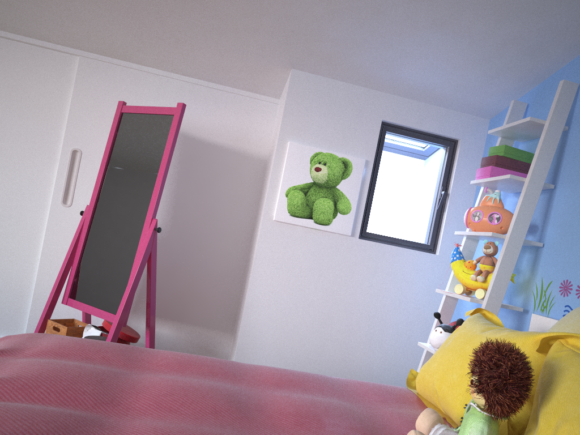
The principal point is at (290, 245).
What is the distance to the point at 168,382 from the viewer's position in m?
1.35

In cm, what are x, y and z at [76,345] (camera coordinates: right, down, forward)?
(-66, 31, 155)

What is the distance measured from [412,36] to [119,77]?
169cm

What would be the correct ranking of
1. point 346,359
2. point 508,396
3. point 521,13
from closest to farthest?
point 508,396 → point 521,13 → point 346,359

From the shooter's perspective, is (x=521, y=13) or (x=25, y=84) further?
(x=25, y=84)

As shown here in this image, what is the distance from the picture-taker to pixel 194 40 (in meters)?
2.64

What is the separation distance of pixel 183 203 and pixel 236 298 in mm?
670

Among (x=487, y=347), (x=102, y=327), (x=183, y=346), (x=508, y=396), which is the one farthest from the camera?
(x=183, y=346)

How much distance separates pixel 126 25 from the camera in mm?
2601

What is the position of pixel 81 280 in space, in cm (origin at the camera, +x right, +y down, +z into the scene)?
(-110, 19, 264)

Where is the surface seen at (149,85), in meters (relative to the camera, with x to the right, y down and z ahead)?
(-0.84, -0.95, 2.99)

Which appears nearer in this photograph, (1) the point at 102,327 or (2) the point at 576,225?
(2) the point at 576,225

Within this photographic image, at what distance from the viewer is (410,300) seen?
2.92 metres

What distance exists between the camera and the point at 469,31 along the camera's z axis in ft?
7.38

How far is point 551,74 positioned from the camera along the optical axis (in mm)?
2459

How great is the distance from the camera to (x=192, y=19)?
2472mm

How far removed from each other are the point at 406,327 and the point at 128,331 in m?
1.56

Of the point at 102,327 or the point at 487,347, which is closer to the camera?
the point at 487,347

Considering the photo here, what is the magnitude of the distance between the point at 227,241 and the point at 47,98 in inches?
52.3

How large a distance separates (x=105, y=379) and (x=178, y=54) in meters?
2.06

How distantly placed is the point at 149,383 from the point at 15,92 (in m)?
2.33

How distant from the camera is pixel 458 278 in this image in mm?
2419

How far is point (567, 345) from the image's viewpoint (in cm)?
128
